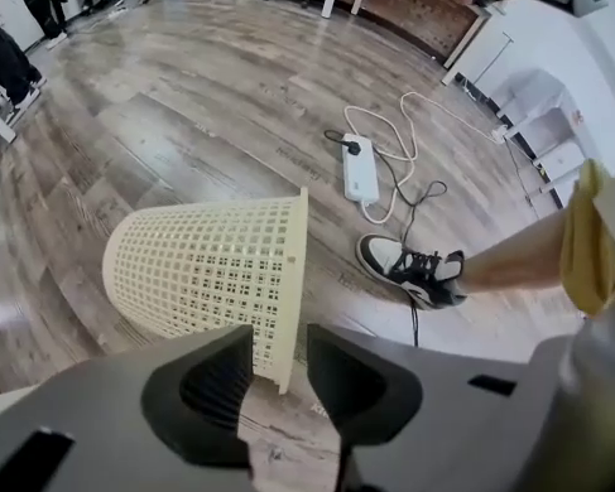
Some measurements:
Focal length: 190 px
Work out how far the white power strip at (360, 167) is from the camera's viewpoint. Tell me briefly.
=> The white power strip at (360, 167) lies at roughly 0.50 m from the camera.
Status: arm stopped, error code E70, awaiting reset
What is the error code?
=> E70
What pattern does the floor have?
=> wood-plank pattern
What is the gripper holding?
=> nothing
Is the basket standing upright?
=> no, it's on its side
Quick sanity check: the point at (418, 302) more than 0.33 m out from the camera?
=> yes
